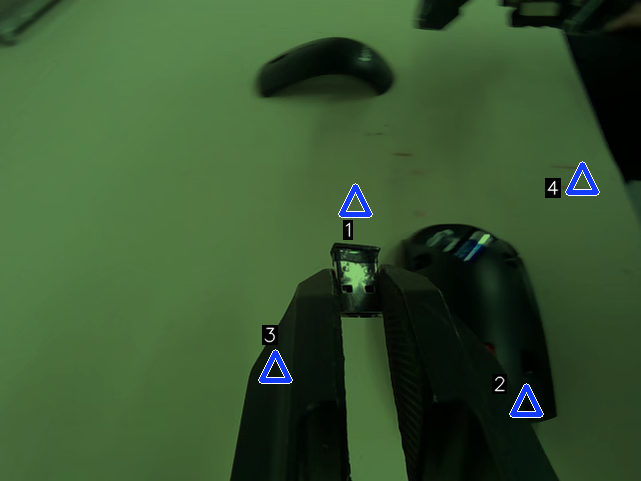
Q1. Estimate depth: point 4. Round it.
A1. Looks like 10 inches.

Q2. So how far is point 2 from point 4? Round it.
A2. ~6 inches

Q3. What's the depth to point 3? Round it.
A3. About 3 inches.

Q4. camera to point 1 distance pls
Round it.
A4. Looks like 10 inches.

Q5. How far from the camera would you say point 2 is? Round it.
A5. Approximately 6 inches.

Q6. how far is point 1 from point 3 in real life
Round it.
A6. They're about 8 inches apart.

